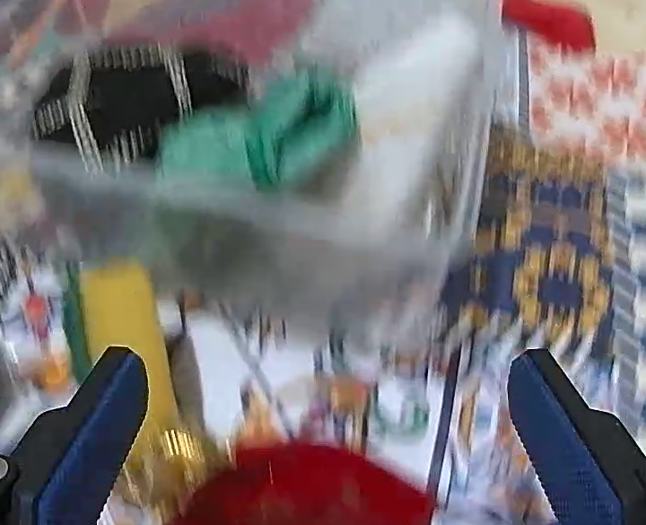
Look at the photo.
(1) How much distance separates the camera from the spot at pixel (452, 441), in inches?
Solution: Roughly 7.2 inches from the viewpoint.
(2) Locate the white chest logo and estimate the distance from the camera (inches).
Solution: I don't see any white chest logo in this image.
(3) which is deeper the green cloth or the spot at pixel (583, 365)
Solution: The spot at pixel (583, 365), by depth.
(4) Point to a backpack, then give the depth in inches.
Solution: I can't answer that: there isn't a backpack in the photo.
